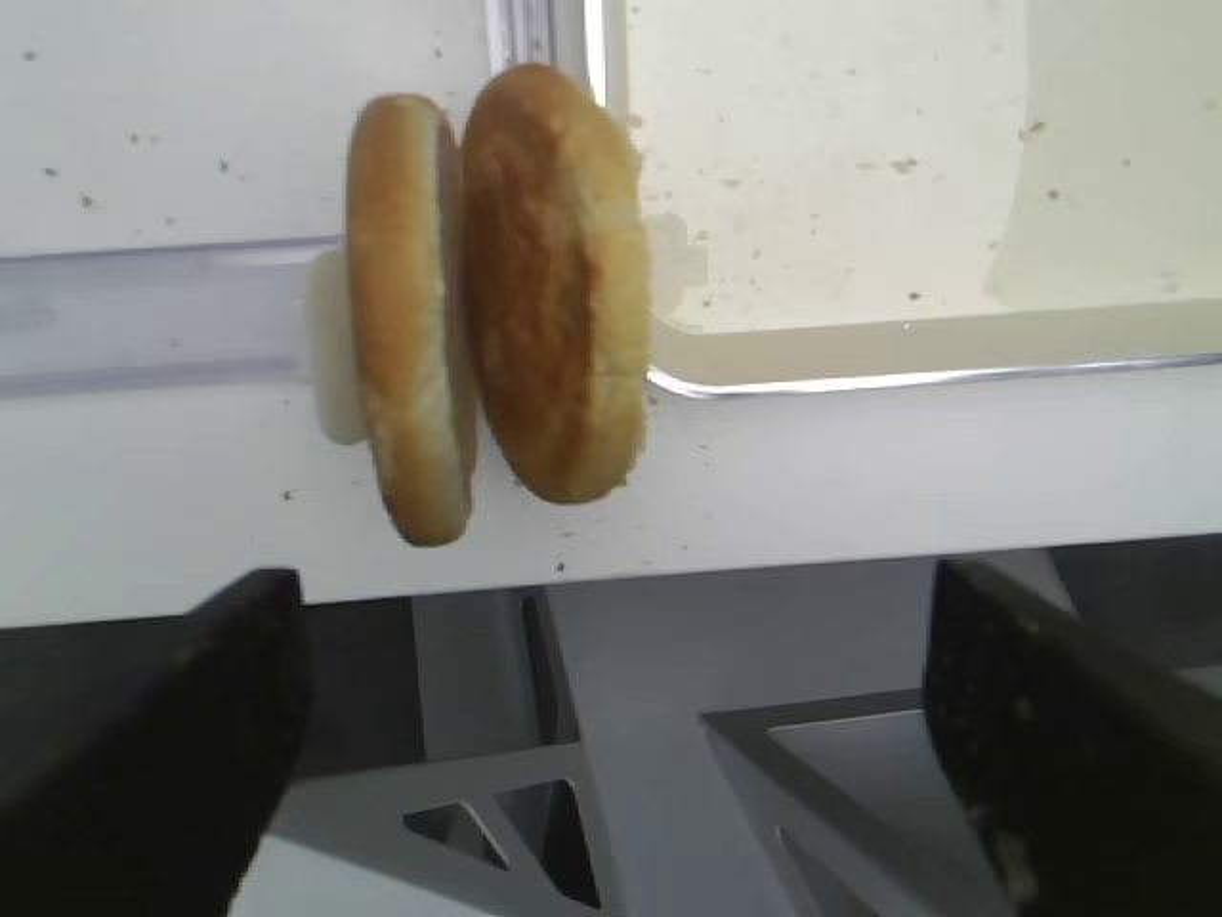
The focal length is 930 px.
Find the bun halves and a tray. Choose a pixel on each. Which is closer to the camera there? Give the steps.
Bun halves: pixel (506, 306), depth ≈ 19.8 cm
Tray: pixel (860, 354), depth ≈ 23.6 cm
Depths: 19.8 < 23.6
Answer: bun halves
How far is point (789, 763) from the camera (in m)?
0.430
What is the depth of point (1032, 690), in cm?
8.8
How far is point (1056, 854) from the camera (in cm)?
8.1
